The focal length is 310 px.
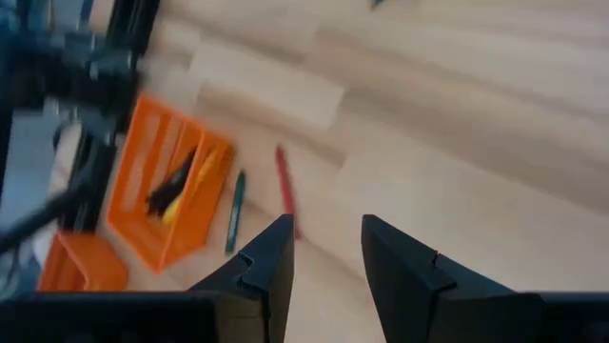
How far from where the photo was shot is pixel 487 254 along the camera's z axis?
7.90 inches

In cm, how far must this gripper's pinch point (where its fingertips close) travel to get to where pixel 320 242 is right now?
16.2

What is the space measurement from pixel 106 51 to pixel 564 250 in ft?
1.662

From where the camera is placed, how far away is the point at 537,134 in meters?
0.190

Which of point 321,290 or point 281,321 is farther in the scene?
point 321,290

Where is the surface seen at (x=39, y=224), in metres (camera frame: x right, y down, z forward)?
(-0.353, 0.067, 0.409)

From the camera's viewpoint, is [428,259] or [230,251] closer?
[428,259]

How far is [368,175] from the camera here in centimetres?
24.6

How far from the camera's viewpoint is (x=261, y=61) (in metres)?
0.310

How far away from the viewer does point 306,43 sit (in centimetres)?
28.2

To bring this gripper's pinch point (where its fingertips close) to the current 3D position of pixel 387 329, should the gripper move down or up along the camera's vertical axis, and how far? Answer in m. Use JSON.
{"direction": "down", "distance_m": 0.024}

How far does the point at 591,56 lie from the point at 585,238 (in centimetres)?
10.6

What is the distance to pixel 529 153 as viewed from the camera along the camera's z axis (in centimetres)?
19.1

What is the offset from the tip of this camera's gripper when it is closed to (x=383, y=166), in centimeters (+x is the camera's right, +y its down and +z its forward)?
(5.3, -2.5, 13.1)

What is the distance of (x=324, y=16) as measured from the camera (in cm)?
27.4

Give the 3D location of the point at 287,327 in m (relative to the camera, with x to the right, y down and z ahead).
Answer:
(-0.013, 0.139, 0.279)

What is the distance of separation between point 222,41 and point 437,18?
22.4 cm

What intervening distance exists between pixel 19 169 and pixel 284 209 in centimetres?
71.1

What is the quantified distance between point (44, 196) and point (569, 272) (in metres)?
0.776

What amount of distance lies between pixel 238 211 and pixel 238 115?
100 millimetres

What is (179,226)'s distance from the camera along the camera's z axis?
0.291 metres

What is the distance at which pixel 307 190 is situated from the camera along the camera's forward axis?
0.275 meters

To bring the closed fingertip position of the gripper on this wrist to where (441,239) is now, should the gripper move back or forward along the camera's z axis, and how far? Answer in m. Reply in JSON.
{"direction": "forward", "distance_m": 0.107}

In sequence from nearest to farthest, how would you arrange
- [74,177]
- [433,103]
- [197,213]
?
[433,103], [197,213], [74,177]

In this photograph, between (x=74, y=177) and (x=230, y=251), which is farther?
(x=74, y=177)

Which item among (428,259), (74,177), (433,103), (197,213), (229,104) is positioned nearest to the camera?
(428,259)

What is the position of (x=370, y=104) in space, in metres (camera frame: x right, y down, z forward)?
(0.055, -0.056, 0.248)
